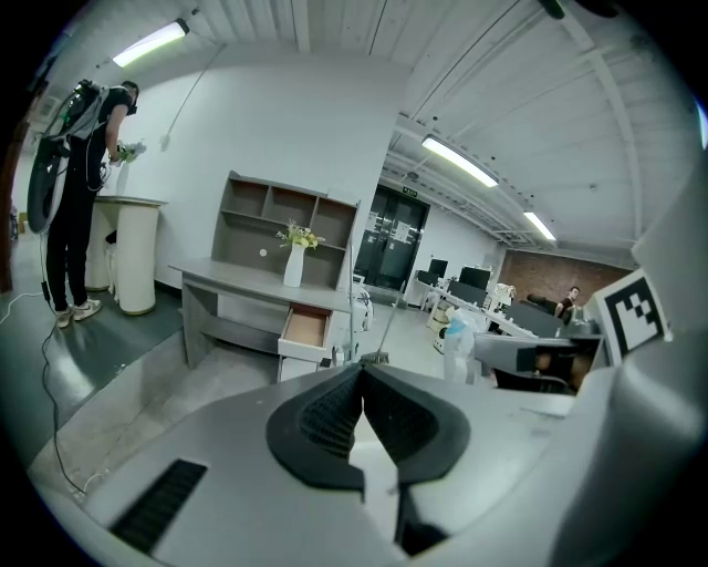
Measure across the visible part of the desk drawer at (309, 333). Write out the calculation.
Physical size ≈ 20.8 cm
Edge pixels: (283, 329), (326, 337)
Size in pixels = √((326 − 283)² + (337 − 329)²) = 44 px
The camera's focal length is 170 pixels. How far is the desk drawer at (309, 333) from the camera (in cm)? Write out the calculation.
Depth = focal length × physical size ÷ size in pixels = 170 × 20.8 ÷ 44 = 80.4 cm
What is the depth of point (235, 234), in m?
1.024
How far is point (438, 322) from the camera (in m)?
2.848
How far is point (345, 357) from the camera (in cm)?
149.2
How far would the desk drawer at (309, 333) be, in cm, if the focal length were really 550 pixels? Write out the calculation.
Depth = focal length × physical size ÷ size in pixels = 550 × 20.8 ÷ 44 = 260.0 cm
